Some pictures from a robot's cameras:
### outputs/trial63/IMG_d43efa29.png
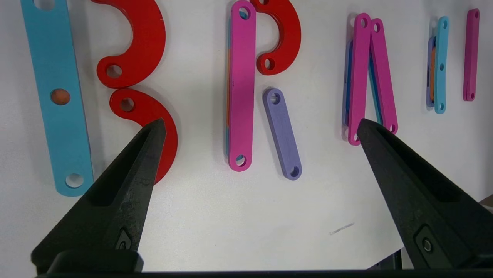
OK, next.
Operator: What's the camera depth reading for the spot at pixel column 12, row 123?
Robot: 14.3 centimeters
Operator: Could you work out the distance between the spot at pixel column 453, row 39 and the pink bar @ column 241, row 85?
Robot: 33.4 centimeters
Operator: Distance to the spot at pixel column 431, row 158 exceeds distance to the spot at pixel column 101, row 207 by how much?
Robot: 27.6 centimeters
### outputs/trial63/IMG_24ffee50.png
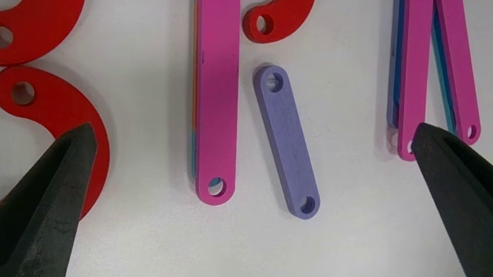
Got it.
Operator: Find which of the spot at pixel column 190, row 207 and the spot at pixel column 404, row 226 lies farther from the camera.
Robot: The spot at pixel column 404, row 226
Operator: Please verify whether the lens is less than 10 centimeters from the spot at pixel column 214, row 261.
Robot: No
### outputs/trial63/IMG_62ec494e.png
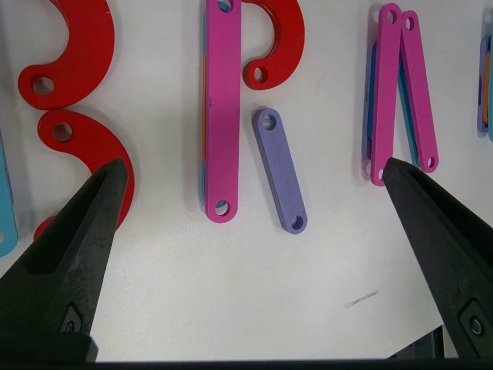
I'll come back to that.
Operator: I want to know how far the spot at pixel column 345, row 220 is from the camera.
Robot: 26.0 centimeters
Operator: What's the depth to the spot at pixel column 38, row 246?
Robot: 7.6 centimeters
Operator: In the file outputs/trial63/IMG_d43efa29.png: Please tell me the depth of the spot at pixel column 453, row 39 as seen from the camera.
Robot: 33.6 centimeters
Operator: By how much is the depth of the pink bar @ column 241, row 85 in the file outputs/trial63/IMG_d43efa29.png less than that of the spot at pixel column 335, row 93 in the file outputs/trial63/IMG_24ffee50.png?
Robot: 4.5 centimeters
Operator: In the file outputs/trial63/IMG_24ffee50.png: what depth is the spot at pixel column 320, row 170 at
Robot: 24.0 centimeters
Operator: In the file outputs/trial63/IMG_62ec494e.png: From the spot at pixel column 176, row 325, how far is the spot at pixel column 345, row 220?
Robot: 14.5 centimeters
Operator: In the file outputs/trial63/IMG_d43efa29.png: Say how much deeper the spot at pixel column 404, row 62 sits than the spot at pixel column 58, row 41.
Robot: 15.7 centimeters
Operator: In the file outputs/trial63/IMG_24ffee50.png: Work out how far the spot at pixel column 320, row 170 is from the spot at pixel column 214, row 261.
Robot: 8.0 centimeters
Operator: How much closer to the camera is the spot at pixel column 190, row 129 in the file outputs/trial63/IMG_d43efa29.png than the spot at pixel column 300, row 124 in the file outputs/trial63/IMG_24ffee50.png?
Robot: 4.0 centimeters
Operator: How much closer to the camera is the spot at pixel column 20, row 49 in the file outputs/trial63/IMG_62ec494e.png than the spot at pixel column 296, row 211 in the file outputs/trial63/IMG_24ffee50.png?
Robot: 8.0 centimeters
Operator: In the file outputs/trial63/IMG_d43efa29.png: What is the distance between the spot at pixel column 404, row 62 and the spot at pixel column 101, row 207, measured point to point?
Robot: 34.1 centimeters
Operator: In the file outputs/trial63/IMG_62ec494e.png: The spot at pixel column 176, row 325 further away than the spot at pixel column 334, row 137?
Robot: No
